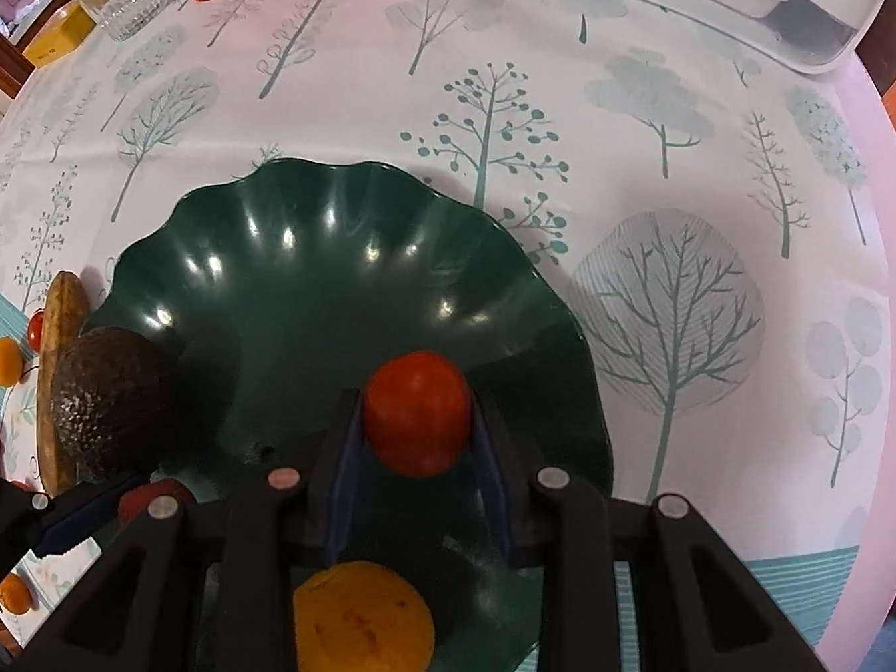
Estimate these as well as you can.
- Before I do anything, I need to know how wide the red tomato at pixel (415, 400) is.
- Roughly 30 millimetres.
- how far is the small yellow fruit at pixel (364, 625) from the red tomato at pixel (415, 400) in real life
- It's about 69 millimetres.
